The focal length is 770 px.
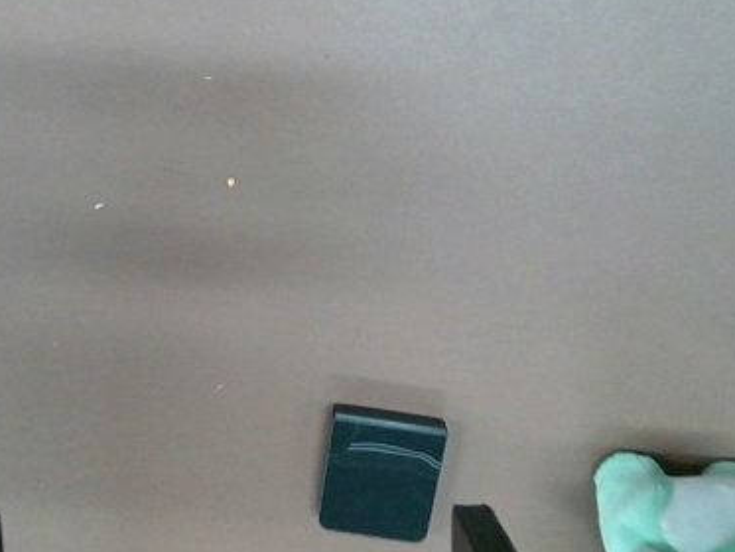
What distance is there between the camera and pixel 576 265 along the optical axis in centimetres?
46.5

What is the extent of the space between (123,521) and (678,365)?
1.225ft

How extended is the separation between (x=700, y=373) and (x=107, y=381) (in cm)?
36.8

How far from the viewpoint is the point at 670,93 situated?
0.436m

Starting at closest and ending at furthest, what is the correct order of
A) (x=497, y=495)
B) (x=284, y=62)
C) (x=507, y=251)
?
(x=284, y=62), (x=507, y=251), (x=497, y=495)

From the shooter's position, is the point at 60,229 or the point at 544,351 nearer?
the point at 60,229

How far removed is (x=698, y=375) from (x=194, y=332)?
30.9 cm

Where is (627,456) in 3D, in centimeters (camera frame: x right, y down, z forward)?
(15.9, 11.1, 49.5)

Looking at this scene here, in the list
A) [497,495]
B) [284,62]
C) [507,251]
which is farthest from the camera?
[497,495]

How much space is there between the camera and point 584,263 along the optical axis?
0.465m

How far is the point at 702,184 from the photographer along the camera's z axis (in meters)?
0.452

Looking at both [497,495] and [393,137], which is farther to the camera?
[497,495]

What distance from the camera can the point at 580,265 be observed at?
1.525 ft

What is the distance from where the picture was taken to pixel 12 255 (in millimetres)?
456

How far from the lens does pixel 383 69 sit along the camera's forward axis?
428 millimetres

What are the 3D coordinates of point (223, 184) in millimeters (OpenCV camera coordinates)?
(-86, -55, 446)

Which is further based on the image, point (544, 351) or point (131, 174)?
point (544, 351)

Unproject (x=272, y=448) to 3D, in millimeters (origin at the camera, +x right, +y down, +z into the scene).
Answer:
(-62, 112, 499)

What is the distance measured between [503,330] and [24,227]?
0.987 feet

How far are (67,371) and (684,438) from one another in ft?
1.284

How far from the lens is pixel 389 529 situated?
50.7cm

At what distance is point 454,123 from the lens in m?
0.438

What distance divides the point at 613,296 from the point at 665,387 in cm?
6.8
